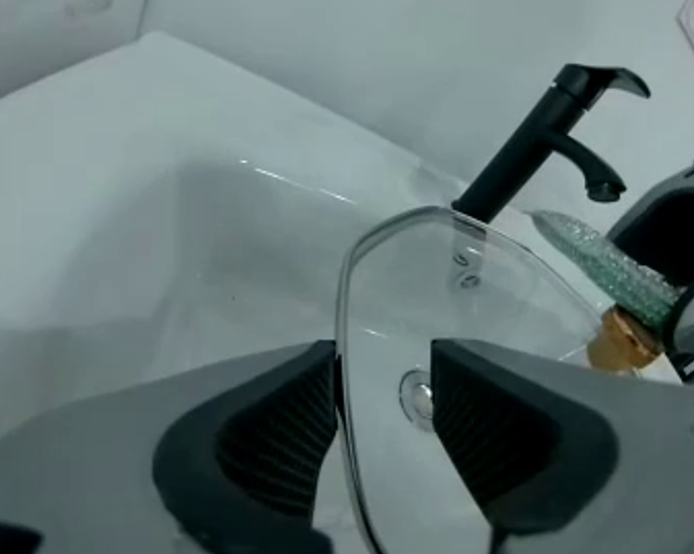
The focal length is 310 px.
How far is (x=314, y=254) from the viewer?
0.246 m

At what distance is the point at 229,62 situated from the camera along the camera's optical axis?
23.9 centimetres

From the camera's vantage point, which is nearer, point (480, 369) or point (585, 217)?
point (480, 369)

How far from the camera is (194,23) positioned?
0.764ft

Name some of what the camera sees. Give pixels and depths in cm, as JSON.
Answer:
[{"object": "lid", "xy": [414, 287], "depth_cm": 28.1}]

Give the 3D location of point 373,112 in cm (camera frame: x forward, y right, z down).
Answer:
(30.6, 2.7, -17.9)

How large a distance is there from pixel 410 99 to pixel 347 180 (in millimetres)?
149

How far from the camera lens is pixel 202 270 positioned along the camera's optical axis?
8.71 inches

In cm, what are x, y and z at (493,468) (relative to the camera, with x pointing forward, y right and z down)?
(7.3, 3.5, 5.1)

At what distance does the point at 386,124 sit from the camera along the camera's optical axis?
315 millimetres

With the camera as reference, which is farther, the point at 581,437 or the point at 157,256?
the point at 157,256

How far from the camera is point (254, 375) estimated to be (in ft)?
0.274

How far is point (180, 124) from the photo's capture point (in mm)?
173

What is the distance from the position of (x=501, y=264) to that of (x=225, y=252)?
0.242 meters

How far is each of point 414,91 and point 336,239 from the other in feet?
0.632

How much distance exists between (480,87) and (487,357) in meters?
0.320

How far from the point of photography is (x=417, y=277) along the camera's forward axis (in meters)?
0.274

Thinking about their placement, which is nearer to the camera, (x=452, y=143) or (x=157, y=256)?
(x=157, y=256)
